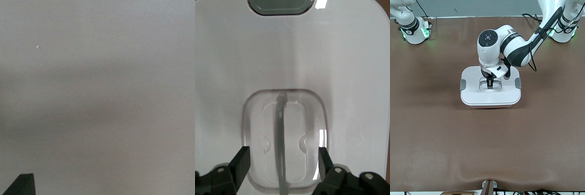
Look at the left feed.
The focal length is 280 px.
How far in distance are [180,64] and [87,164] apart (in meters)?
0.313

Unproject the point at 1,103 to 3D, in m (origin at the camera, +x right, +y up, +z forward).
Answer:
(-0.212, -0.011, 0.660)

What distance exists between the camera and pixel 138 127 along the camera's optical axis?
626mm

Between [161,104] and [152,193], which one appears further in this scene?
[152,193]

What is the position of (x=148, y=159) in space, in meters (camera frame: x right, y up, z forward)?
(0.118, -0.140, 0.643)

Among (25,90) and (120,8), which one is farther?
(25,90)

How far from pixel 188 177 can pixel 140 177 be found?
11.1 cm

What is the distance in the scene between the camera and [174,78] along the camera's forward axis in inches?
23.00

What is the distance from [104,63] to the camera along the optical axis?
0.599 meters

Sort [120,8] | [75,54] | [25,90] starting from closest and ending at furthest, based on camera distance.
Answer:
[120,8] < [75,54] < [25,90]

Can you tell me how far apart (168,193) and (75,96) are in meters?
0.316

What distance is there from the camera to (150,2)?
550 millimetres

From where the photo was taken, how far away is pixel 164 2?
545 mm

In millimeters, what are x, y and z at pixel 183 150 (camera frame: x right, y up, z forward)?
(195, -120, 625)

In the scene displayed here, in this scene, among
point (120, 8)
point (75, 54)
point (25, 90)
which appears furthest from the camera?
point (25, 90)

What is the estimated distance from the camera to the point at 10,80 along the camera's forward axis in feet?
2.108

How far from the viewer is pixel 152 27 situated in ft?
1.847

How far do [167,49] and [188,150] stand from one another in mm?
235

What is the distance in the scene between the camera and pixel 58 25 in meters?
0.593

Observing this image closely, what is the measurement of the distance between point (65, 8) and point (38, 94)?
195 millimetres

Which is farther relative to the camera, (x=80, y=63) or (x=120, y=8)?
(x=80, y=63)

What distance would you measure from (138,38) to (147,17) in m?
0.047

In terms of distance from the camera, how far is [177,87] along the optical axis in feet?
1.932
